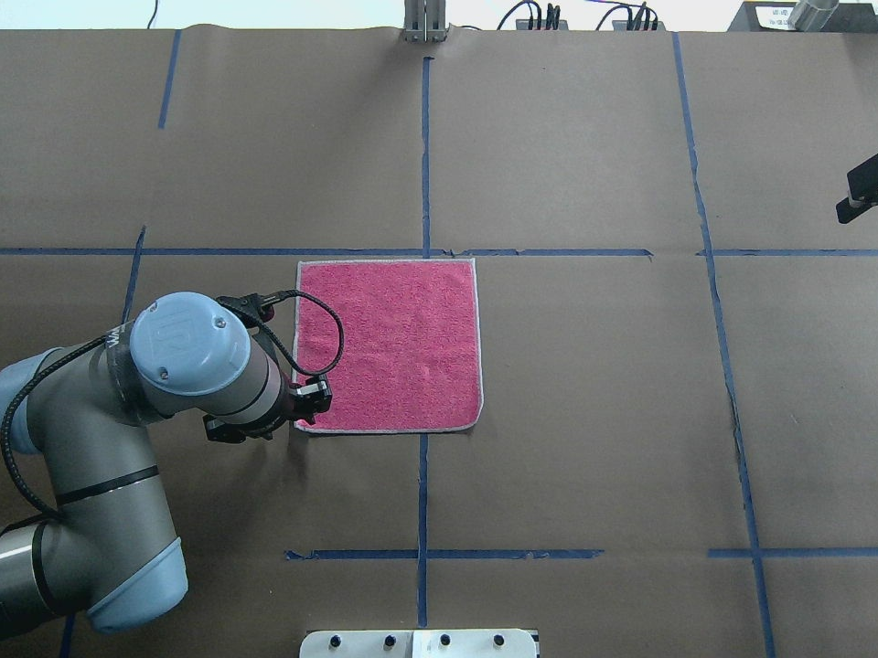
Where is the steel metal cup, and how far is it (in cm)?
(808, 15), 107.7 cm
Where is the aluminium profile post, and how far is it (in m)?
(425, 20), 0.992 m
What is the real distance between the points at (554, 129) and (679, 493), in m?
0.55
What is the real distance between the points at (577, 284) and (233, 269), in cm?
47.7
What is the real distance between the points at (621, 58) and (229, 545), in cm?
91.3
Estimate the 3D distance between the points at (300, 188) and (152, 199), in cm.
21.3
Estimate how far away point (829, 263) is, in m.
0.89
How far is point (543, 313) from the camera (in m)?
0.86
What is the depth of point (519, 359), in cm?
84.3
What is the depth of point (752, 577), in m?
0.75
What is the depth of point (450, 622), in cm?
73.0
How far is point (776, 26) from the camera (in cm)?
107.8
